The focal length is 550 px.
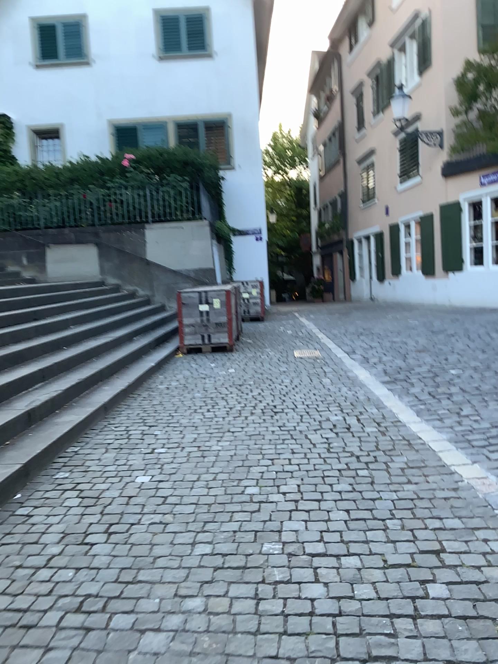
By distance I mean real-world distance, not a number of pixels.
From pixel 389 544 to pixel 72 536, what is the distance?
1507 millimetres

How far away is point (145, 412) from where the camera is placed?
4910 millimetres

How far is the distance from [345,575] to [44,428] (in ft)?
8.76

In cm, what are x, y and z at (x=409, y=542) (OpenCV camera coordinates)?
(74, 99, 250)

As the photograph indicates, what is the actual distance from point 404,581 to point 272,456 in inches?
63.7

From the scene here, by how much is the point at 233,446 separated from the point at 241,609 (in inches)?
76.0

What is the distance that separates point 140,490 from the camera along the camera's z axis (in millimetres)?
3229

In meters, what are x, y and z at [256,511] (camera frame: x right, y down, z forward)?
(0.05, 0.98, 2.90)

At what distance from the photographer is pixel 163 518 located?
2844 millimetres

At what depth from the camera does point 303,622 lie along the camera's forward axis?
1986 millimetres

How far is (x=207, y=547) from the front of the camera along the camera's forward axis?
2531mm

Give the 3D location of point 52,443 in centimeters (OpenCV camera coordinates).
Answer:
(-140, 85, 393)

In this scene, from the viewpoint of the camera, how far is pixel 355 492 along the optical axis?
307 centimetres

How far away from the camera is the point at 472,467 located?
334 cm

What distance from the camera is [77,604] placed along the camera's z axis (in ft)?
7.04

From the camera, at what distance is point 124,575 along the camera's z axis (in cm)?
233
